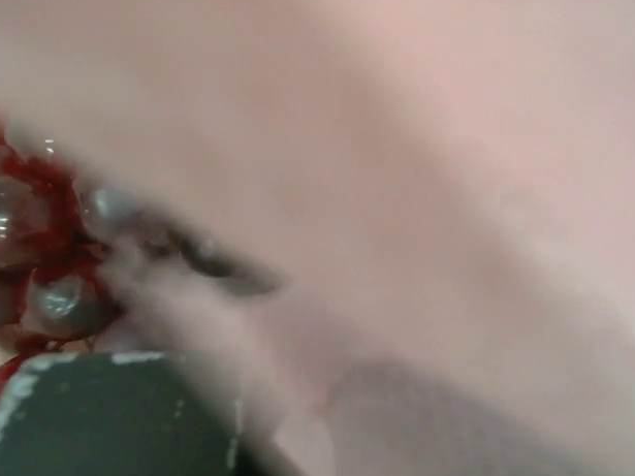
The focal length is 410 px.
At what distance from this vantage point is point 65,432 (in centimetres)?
3.1

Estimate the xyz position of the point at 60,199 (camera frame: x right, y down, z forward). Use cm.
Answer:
(-6.4, -0.9, 10.0)

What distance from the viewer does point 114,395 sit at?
0.108 feet

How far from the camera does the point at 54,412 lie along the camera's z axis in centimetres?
3.2

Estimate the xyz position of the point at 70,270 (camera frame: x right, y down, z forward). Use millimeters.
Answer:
(-60, 8, 98)

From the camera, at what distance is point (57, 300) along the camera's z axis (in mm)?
94

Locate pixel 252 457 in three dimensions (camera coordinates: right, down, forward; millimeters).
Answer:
(-7, 22, 41)

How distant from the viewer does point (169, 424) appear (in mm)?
31

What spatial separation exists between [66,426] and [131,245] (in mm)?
77

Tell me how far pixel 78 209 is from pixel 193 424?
88 millimetres

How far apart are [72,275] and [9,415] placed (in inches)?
2.92

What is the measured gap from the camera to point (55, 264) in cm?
9.8

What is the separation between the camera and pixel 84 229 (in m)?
0.100

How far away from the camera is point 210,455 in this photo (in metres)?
0.030

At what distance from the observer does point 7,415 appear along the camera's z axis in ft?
0.106
